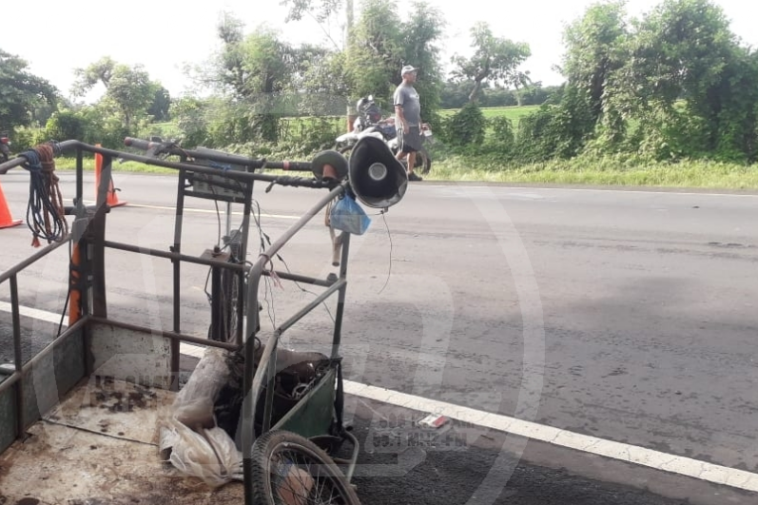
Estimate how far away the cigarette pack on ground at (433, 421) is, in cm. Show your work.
Edges: (418, 420), (448, 422)
Real size ≈ 18.7 cm
Size in the image = √((448 - 418)² + (422 - 420)²) = 30 px
Focal length ≈ 810 px
Depth = focal length · real size / size in the image = 810 · 18.7 / 30 = 504.9 cm
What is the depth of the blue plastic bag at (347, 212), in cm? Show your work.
Edges: (331, 206), (370, 223)
Real size ≈ 19.6 cm
Size in the image = √((370 - 331)² + (223 - 206)²) = 43 px
Depth = focal length · real size / size in the image = 810 · 19.6 / 43 = 369.2 cm
